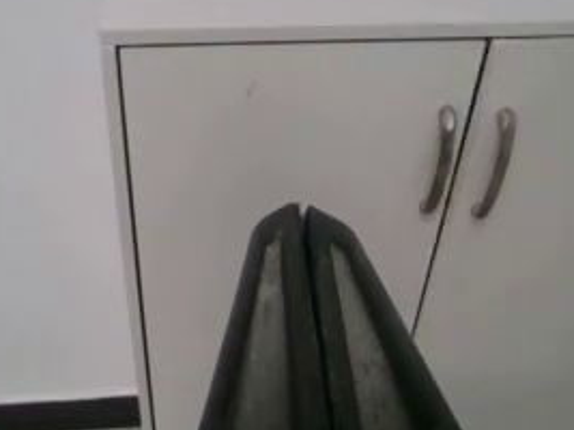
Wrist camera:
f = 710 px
Which is farther out, the spot at pixel (428, 72) or the spot at pixel (400, 259)? Return JSON. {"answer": "spot at pixel (400, 259)"}
What's the depth of the cabinet at (291, 145) in this frame (metres)? Return JSON. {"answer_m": 0.465}
distance from camera to the spot at pixel (269, 155) (metres)? Return JSON. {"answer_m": 0.467}
Along the camera's optical axis, how much farther is the spot at pixel (56, 13) than the spot at pixel (278, 48) (metres)? Return JSON. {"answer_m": 0.231}
How far does the spot at pixel (224, 16) lie from the point of view of this shot (metres)? Return JSON. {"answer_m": 0.420}
